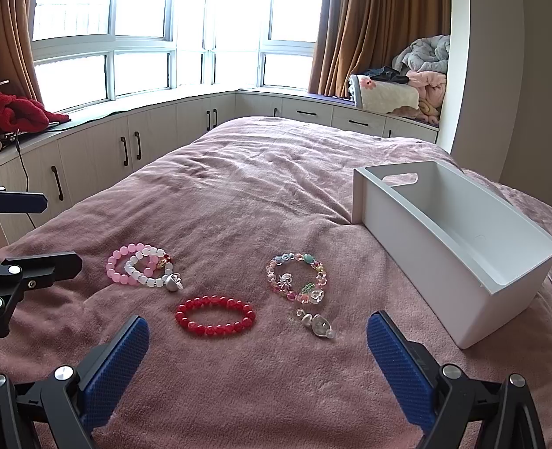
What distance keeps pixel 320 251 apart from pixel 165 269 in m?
0.203

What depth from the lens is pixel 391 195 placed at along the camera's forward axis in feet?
1.049

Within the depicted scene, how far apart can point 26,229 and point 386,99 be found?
6.336 ft

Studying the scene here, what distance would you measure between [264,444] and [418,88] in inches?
75.93

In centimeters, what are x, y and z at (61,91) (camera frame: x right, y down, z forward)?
(-122.6, -80.5, 106.6)

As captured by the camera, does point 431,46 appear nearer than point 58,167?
No

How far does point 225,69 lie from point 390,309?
269.5 centimetres

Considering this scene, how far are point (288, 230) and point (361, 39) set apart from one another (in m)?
2.049

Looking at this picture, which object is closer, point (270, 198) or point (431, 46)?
point (270, 198)

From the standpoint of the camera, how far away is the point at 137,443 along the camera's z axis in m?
0.136

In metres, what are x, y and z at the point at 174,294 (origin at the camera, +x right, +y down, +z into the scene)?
(-0.114, 0.078, 0.281)

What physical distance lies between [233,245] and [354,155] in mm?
492

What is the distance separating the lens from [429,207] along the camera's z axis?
0.456m

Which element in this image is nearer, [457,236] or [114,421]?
[114,421]

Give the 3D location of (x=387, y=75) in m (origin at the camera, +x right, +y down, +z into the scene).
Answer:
(0.730, -0.964, 1.452)

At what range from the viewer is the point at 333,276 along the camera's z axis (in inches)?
12.75

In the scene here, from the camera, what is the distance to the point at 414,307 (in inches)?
11.08

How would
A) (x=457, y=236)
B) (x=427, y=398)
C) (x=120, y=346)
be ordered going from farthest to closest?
(x=457, y=236) → (x=120, y=346) → (x=427, y=398)

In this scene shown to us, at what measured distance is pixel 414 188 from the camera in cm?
44.2

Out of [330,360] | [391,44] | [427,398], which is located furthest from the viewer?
[391,44]

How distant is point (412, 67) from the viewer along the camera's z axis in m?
1.480

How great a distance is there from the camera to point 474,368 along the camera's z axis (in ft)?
0.642

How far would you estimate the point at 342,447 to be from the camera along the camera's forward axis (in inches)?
6.05
